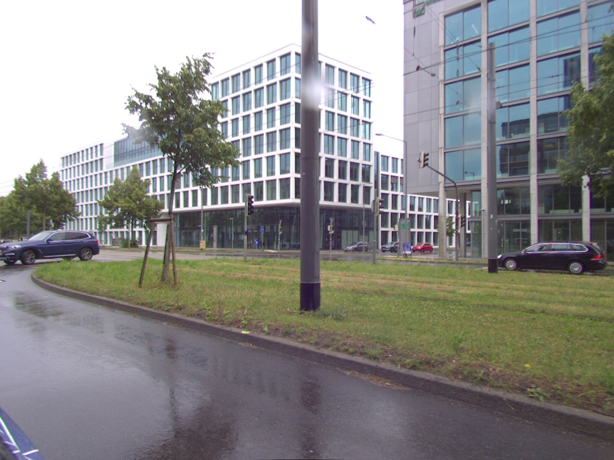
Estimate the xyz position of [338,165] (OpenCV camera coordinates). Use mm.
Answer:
(4699, -9403, 57813)

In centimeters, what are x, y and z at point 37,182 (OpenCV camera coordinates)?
(-3267, -560, 4606)

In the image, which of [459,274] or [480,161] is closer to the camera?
[459,274]

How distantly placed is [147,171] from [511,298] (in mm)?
79868

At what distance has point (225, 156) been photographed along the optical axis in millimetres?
8633

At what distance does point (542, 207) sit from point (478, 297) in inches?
1314

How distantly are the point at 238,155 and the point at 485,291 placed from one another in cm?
722

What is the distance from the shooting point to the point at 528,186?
115 feet

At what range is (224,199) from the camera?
61.5 metres

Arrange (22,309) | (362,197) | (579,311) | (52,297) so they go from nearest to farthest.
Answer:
(579,311) → (22,309) → (52,297) → (362,197)

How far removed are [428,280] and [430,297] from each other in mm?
4643

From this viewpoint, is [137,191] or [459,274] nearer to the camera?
[459,274]

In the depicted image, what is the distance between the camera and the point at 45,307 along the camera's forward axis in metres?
8.40

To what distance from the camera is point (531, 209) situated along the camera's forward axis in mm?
34306

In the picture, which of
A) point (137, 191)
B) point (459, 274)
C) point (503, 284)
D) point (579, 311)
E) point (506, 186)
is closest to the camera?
point (579, 311)

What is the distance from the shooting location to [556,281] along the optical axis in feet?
44.5

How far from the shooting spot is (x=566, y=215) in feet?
113

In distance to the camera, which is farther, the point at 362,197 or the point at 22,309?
the point at 362,197

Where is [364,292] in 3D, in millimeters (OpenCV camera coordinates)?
(1487, 1568, 9899)

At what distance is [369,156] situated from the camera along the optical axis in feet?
205

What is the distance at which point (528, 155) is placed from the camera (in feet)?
114

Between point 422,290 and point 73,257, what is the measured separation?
60.8 feet

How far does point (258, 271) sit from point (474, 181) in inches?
1136
